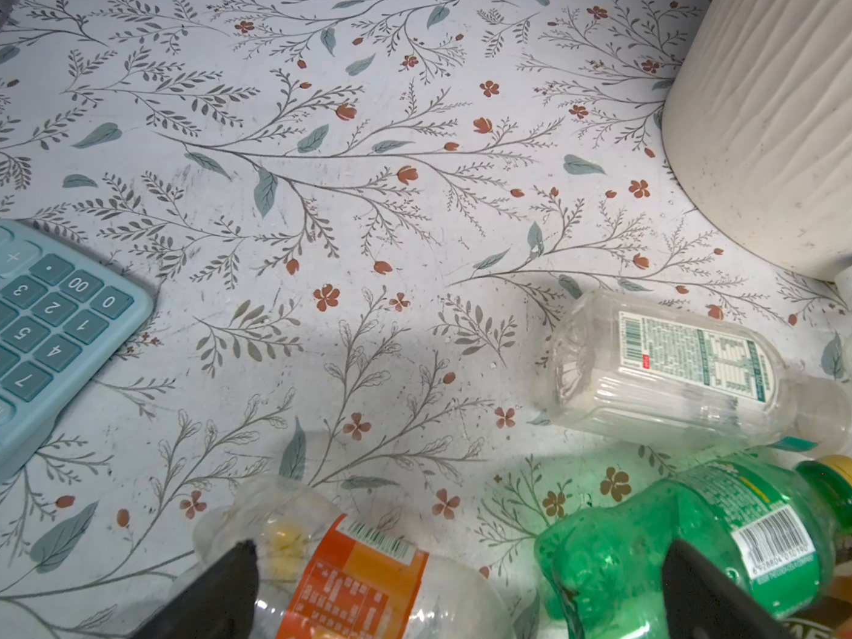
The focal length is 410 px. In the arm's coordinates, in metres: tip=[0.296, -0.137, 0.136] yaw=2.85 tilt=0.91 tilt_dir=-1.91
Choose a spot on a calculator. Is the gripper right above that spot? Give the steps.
Calculator: pixel (11, 316)
Spot straight below the gripper: (443, 557)
Error right in the picture ≈ -0.230 m
Error up in the picture ≈ 0.109 m
Picture right, in the arm's axes = (cos(yaw), sin(yaw)) = (cos(2.85), sin(2.85)) = (-0.958, 0.287)
Picture up, in the arm's axes = (-sin(yaw), cos(yaw)) = (-0.287, -0.958)
Move = error right × picture right + error up × picture up = -0.230 × (-0.958, 0.287) + 0.109 × (-0.287, -0.958) = (0.189, -0.170) m
Target = tip + move = (0.296, -0.137) + (0.189, -0.170) = (0.485, -0.307) m
Length of the move = √(0.189² + (-0.170)²) = 0.254 m
Lined up (within 0.02 m)? 0.254 ≥ 0.02, so no
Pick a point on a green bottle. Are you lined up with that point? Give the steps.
Green bottle: pixel (758, 516)
Spot straight below the gripper: (443, 557)
Error right in the picture ≈ 0.125 m
Error up in the picture ≈ 0.012 m
Picture right, in the arm's axes = (cos(yaw), sin(yaw)) = (cos(2.85), sin(2.85)) = (-0.958, 0.287)
Picture up, in the arm's axes = (-sin(yaw), cos(yaw)) = (-0.287, -0.958)
Move = error right × picture right + error up × picture up = 0.125 × (-0.958, 0.287) + 0.012 × (-0.287, -0.958) = (-0.123, 0.024) m
Target = tip + move = (0.296, -0.137) + (-0.123, 0.024) = (0.173, -0.113) m
Length of the move = √((-0.123)² + 0.024²) = 0.125 m
Lined up (within 0.02 m)? 0.125 ≥ 0.02, so no
